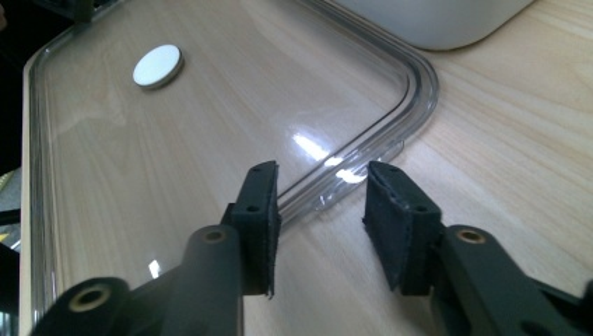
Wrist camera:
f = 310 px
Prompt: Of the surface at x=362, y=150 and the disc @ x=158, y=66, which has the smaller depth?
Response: the surface at x=362, y=150

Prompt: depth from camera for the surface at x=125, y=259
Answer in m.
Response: 0.136 m

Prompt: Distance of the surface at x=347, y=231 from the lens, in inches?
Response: 4.4 in

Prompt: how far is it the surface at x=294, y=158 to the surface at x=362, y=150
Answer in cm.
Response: 2.9 cm

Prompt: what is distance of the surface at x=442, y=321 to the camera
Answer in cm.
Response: 6.0 cm

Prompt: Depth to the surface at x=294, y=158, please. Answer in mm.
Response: 132 mm

